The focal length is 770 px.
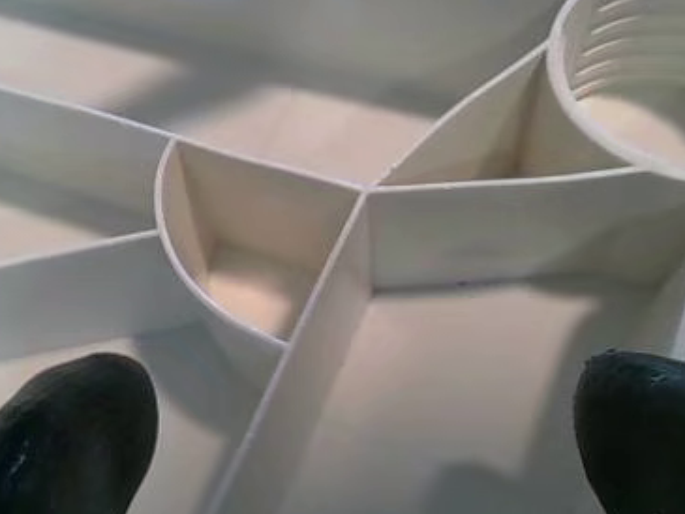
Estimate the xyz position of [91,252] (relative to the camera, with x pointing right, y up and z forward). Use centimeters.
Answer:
(-4.3, 0.1, 12.9)

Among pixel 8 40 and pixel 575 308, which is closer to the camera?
pixel 575 308

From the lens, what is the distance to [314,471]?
0.129m

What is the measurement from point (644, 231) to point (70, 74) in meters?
0.141

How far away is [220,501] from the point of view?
111mm

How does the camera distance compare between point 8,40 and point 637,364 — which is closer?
point 637,364

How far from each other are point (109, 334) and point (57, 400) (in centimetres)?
6.9

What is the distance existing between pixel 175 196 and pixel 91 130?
0.027 meters

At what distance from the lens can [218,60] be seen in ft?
0.620

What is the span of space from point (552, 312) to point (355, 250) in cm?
3.7

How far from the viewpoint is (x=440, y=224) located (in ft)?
0.429

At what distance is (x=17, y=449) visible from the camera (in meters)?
0.070

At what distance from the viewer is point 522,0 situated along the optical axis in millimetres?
152

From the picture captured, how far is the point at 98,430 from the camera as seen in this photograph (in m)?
0.083

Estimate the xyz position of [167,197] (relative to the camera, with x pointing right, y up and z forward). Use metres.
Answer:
(-0.030, 0.010, 0.132)

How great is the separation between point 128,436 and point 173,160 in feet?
0.191

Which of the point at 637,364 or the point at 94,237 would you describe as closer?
the point at 637,364

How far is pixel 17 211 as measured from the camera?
6.66 inches

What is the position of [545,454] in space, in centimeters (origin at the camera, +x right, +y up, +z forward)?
(3.3, -3.3, 12.6)

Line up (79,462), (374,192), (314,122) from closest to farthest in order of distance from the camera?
1. (79,462)
2. (374,192)
3. (314,122)

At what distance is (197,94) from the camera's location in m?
0.184

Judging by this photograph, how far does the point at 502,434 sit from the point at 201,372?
0.057 metres

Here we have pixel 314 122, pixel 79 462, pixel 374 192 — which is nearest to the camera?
pixel 79 462
